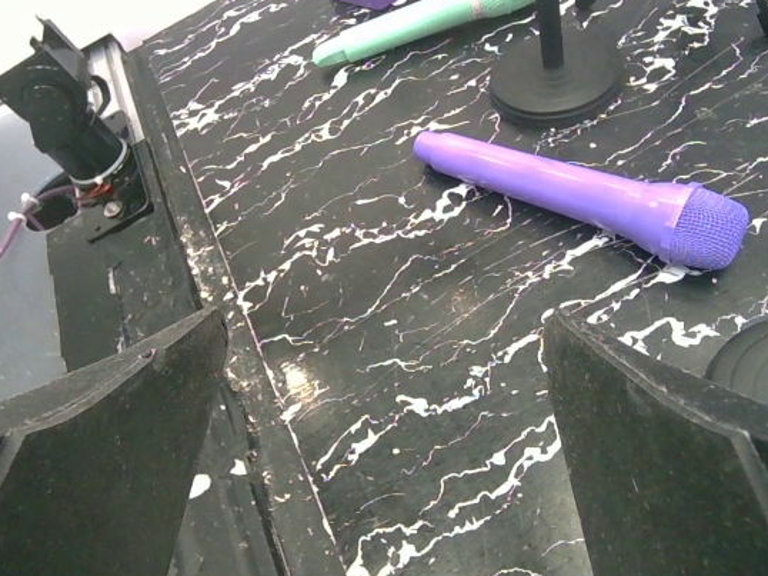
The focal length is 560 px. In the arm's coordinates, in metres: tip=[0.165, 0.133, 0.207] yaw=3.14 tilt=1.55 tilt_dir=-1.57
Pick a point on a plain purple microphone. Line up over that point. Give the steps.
Plain purple microphone: at (690, 226)
Going straight down, the gripper lands at: (491, 508)
Error right in the picture ≈ 0.133 m
Error up in the picture ≈ 0.124 m
Picture right, in the arm's axes = (cos(yaw), sin(yaw)) = (cos(3.14), sin(3.14)) = (-1.000, 0.002)
Picture up, in the arm's axes = (-sin(yaw), cos(yaw)) = (-0.002, -1.000)
Move = error right * picture right + error up * picture up = 0.133 * (-1.000, 0.002) + 0.124 * (-0.002, -1.000) = (-0.133, -0.124) m
Goal = tip + move = (0.165, 0.133) + (-0.133, -0.124) = (0.032, 0.009) m
Length of the move = sqrt((-0.133)^2 + (-0.124)^2) = 0.182 m
Lined up to begin with (within 0.02 m)? 0.182 >= 0.02, so no
